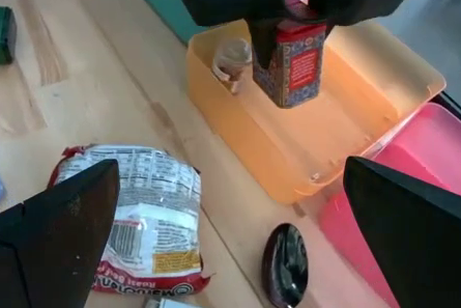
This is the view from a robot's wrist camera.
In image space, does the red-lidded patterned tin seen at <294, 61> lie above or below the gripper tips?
Above
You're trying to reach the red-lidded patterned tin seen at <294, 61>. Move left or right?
Right
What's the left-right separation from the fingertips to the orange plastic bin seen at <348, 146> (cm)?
Right: 14.7 cm
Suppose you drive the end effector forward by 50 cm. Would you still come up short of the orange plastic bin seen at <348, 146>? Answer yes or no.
No
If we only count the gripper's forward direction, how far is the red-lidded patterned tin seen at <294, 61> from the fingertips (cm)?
About 19.1 cm
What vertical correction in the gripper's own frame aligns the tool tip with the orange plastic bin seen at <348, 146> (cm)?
Down: 10.9 cm
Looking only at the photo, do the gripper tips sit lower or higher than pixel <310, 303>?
Higher
